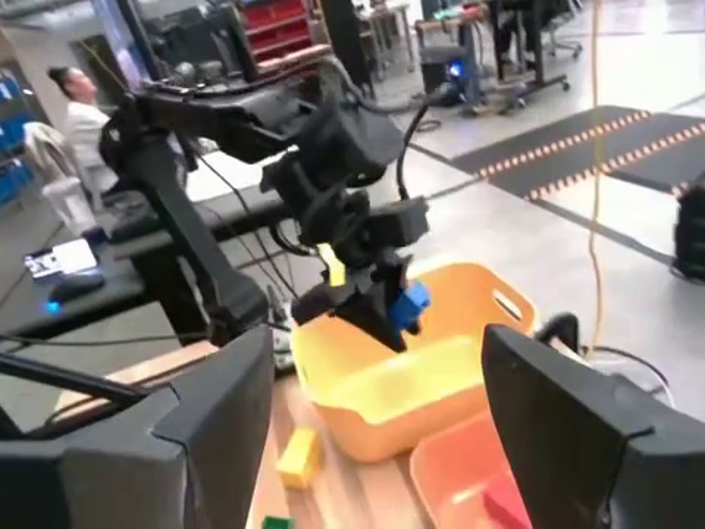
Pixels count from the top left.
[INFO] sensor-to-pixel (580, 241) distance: 2.44 metres
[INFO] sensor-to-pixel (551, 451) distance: 0.08 metres
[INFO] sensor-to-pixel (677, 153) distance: 2.98 metres
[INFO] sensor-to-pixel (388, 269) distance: 0.46 metres
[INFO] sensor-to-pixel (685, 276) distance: 2.04 metres
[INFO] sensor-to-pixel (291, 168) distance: 0.43 metres
